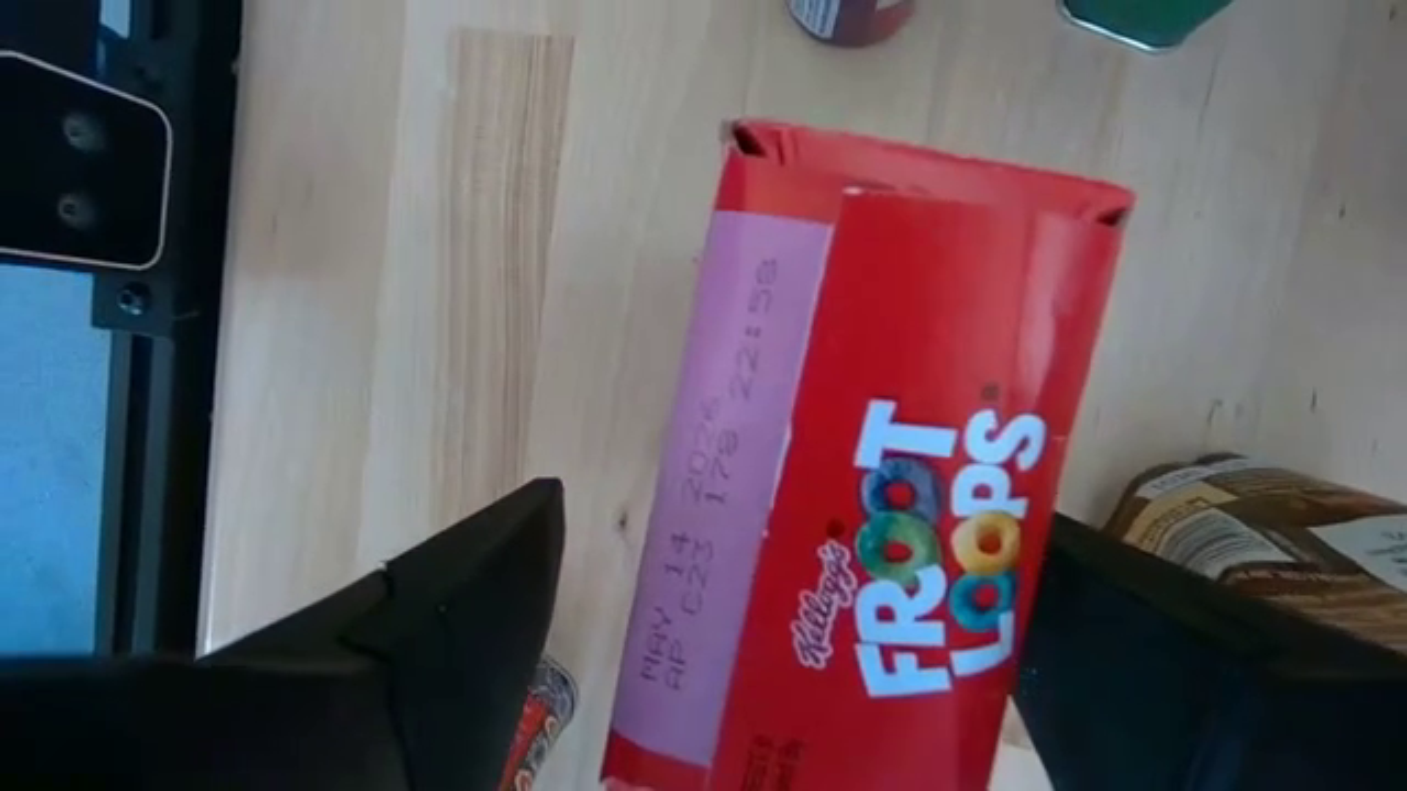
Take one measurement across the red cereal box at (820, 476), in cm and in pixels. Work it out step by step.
Real span ~ 3.7 cm
Edges: (664, 444), (1047, 524)
Span in pixels = sqrt((1047 - 664)**2 + (524 - 444)**2) = 391 px
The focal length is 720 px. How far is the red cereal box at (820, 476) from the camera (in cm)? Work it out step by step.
Distance from the camera = focal length * real span / span in pixels = 720 * 3.7 / 391 = 6.8 cm
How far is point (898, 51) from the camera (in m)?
0.182
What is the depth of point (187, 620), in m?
0.215
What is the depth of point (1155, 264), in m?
0.181
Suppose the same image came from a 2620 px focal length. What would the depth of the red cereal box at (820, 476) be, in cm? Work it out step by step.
Distance from the camera = focal length * real span / span in pixels = 2620 * 3.7 / 391 = 24.8 cm
